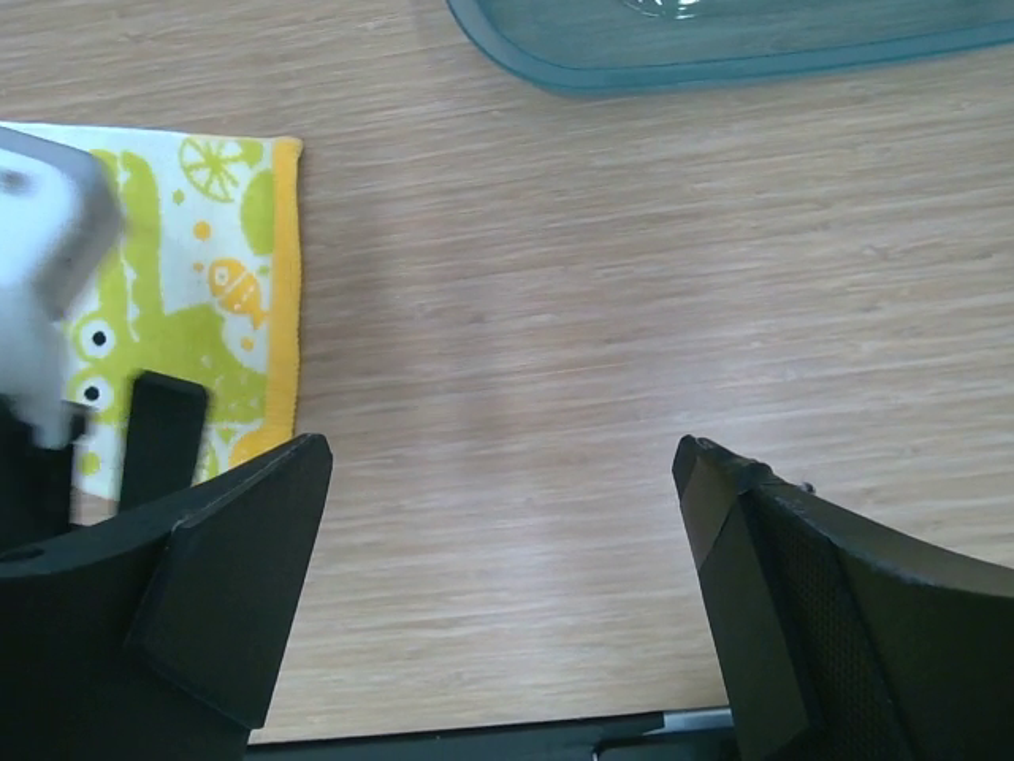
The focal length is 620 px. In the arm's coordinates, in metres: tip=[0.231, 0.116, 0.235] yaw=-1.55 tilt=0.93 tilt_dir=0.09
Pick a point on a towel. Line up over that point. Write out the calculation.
Towel: at (192, 300)
Where the gripper would land: (539, 428)
Gap right in the image ≈ -0.217 m
Gap up in the image ≈ 0.078 m
Image right, in the arm's axes = (cos(yaw), sin(yaw)) = (cos(-1.55), sin(-1.55)) = (0.021, -1.000)
Image up, in the arm's axes = (-sin(yaw), cos(yaw)) = (1.000, 0.021)
Move = gap right · image right + gap up · image up = -0.217 · (0.021, -1.000) + 0.078 · (1.000, 0.021) = (0.073, 0.219) m
Target = tip + move = (0.231, 0.116) + (0.073, 0.219) = (0.304, 0.335) m
Distance to move = √(0.073² + 0.219²) = 0.231 m
Lined up before moving (within 0.02 m)? 0.231 ≥ 0.02, so no
